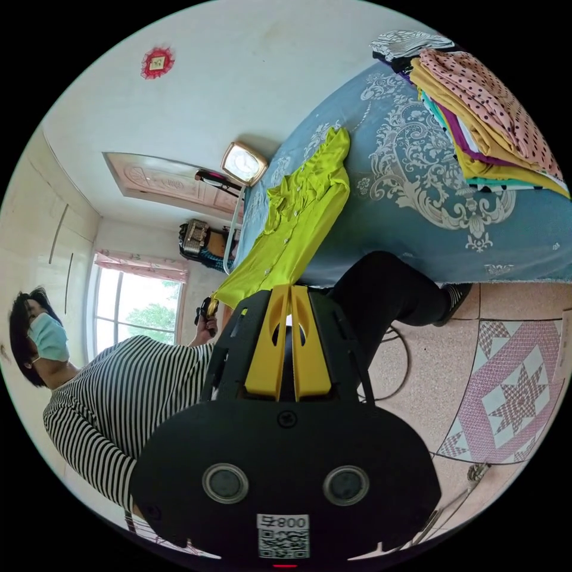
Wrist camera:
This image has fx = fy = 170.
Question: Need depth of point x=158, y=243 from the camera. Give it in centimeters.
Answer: 279.1 cm

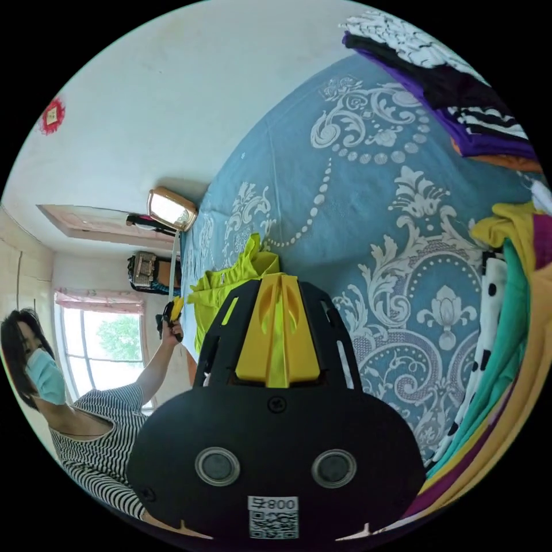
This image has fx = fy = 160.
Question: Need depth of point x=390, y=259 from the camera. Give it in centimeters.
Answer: 16.1 cm

